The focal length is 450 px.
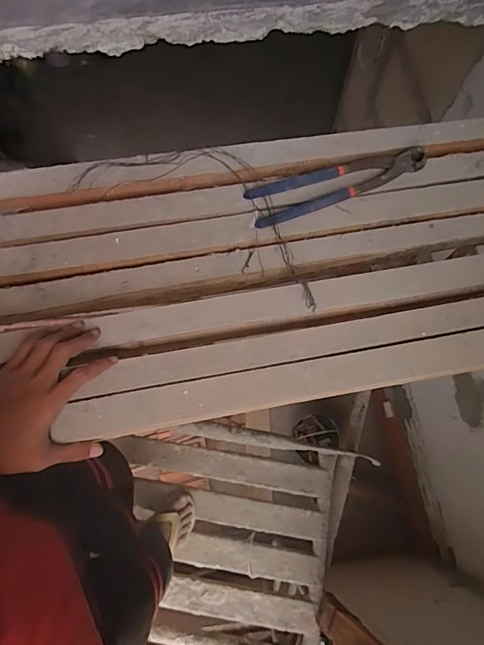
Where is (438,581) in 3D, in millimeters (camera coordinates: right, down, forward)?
(878, 1151, 2115)

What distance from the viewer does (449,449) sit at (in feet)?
7.70

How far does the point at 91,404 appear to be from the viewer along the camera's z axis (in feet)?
1.50

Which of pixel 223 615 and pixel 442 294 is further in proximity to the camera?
pixel 223 615

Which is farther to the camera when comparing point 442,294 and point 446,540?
point 446,540

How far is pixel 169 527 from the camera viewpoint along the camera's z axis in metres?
1.14

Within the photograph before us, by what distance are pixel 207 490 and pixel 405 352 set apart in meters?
0.87

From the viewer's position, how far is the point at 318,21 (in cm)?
63.0

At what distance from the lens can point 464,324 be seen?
49.1 centimetres

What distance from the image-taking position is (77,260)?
1.739ft

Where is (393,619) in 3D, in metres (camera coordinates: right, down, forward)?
(0.655, 1.280, 2.058)

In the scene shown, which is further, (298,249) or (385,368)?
(298,249)

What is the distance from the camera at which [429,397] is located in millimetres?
2445

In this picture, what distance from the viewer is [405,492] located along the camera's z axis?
256.4 centimetres

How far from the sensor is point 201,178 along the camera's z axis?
55.4 centimetres

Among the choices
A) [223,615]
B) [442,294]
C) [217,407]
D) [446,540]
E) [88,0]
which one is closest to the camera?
[217,407]

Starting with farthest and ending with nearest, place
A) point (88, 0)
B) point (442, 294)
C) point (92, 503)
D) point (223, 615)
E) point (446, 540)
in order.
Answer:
point (446, 540)
point (223, 615)
point (92, 503)
point (88, 0)
point (442, 294)

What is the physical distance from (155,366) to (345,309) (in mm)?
214

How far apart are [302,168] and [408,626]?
2146 millimetres

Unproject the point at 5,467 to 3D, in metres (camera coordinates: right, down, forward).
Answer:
(-0.210, 0.129, 0.412)

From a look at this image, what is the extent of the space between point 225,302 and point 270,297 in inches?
1.96

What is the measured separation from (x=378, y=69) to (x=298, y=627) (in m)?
2.26

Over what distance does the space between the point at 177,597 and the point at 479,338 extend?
3.313ft
